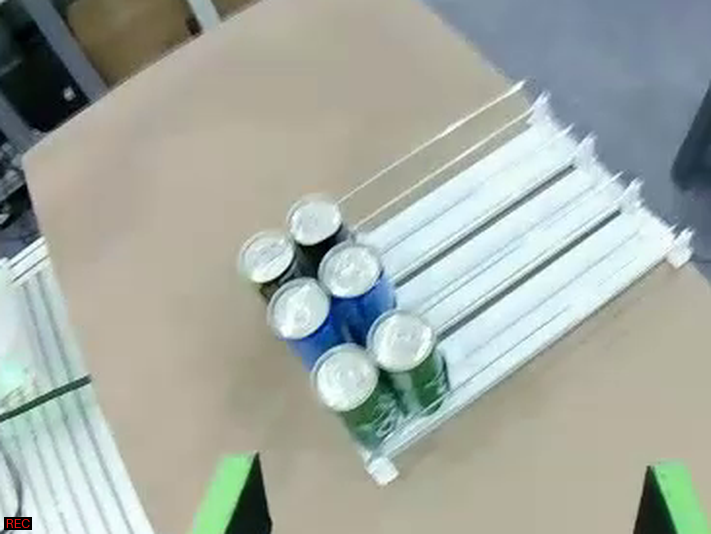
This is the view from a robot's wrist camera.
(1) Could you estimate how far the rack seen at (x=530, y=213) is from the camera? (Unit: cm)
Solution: 71.8
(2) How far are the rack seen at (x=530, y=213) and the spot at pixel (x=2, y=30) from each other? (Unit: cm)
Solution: 213.5
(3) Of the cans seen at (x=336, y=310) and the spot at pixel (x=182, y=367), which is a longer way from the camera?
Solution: spot at pixel (x=182, y=367)
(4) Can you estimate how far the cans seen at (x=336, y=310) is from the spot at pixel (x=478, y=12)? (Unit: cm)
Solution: 177.1
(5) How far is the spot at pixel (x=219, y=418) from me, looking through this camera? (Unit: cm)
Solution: 69.9
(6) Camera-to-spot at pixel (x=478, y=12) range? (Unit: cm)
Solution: 209.1
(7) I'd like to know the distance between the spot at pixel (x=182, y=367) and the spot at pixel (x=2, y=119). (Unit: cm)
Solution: 148.4
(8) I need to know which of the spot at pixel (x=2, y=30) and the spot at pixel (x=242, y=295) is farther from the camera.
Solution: spot at pixel (x=2, y=30)
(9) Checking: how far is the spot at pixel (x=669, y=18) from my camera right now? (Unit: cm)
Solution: 192.8
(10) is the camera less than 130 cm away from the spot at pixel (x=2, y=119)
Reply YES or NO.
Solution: NO
